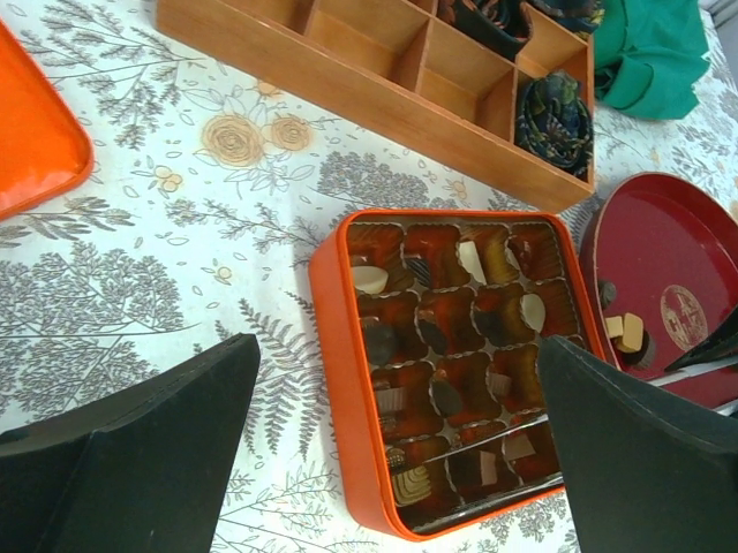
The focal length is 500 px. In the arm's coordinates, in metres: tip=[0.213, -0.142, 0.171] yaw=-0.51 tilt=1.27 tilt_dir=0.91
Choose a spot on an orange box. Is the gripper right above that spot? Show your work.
Orange box: at (384, 239)
Spot straight below the gripper: (273, 405)
Offset right in the picture ≈ 0.053 m
Offset up in the picture ≈ 0.103 m
Picture right, in the arm's axes = (cos(yaw), sin(yaw)) = (cos(-0.51), sin(-0.51)) = (0.873, -0.488)
Picture up, in the arm's axes = (-sin(yaw), cos(yaw)) = (0.488, 0.873)
Move = offset right · picture right + offset up · picture up = 0.053 · (0.873, -0.488) + 0.103 · (0.488, 0.873) = (0.097, 0.064) m
Target = tip + move = (0.213, -0.142) + (0.097, 0.064) = (0.310, -0.078) m
Distance to move = √(0.097² + 0.064²) = 0.116 m
Lined up (within 0.02 m)? 0.116 ≥ 0.02, so no
